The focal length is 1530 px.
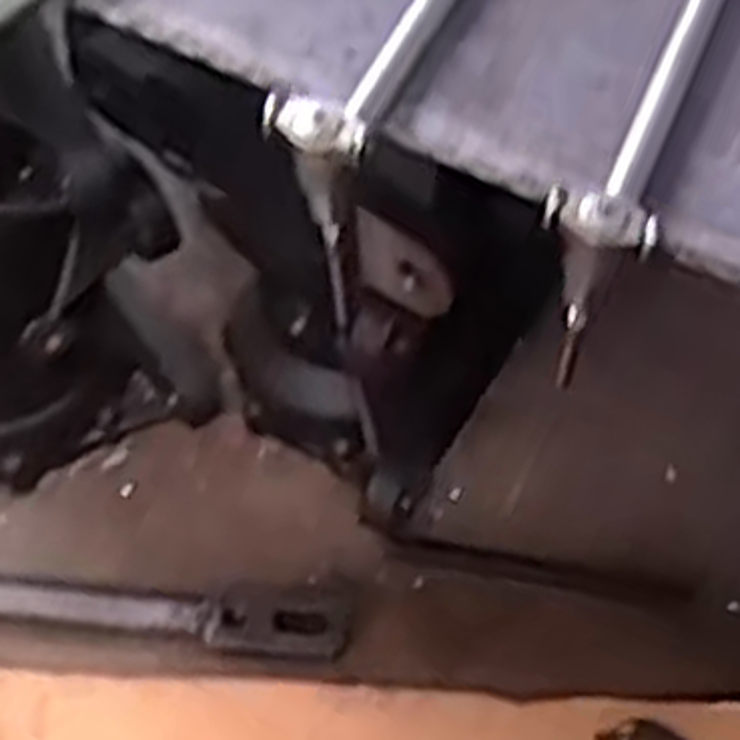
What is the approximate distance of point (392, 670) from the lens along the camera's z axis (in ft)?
2.977

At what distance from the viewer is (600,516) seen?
1.041 meters

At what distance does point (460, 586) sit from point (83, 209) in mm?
327

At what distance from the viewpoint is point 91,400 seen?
93.6cm

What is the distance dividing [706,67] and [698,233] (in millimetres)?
69

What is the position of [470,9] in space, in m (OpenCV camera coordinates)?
(0.035, -0.122, 0.532)

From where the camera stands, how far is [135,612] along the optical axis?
914 mm

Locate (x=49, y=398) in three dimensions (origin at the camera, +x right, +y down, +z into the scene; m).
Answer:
(-0.189, 0.018, 0.927)

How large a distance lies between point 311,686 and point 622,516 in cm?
26.7

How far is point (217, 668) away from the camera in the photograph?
2.917 ft

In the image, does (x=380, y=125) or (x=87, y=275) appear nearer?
(x=380, y=125)

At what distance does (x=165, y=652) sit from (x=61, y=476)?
16.8 cm

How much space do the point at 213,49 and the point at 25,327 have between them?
15.83 inches

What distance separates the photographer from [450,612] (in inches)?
37.31

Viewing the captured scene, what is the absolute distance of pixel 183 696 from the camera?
882 mm

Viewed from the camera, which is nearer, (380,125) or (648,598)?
(380,125)

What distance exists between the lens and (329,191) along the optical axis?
0.489m

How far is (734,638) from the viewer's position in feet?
3.159

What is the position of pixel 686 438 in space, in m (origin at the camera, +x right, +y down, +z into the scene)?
(0.203, 0.043, 0.965)

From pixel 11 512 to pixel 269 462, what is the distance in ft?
0.539
